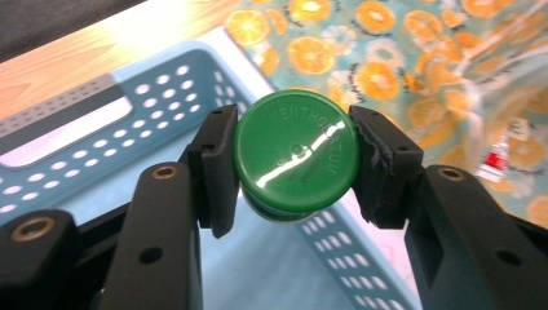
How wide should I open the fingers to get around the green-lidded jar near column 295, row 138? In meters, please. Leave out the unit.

0.038

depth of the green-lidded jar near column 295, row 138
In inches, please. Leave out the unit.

3.3

